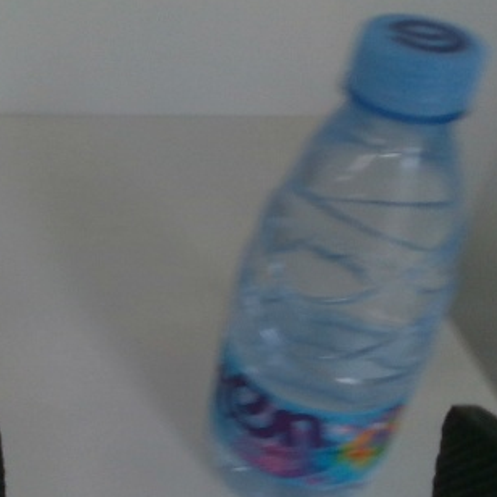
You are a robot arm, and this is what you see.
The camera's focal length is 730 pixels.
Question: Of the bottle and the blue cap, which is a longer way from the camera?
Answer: bottle

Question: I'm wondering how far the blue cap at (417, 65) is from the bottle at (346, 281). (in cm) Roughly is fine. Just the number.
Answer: 6

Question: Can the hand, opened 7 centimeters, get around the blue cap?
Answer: Yes

